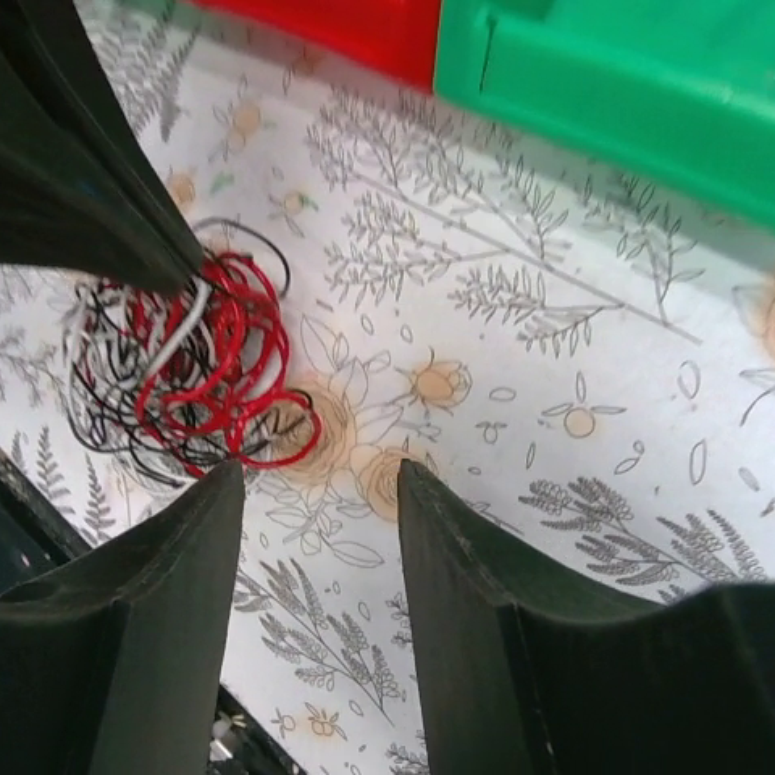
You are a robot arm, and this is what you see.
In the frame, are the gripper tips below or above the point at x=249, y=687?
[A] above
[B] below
[A] above
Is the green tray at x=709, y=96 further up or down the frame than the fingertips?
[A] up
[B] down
[A] up
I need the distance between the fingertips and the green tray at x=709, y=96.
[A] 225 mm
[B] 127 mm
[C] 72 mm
[B] 127 mm
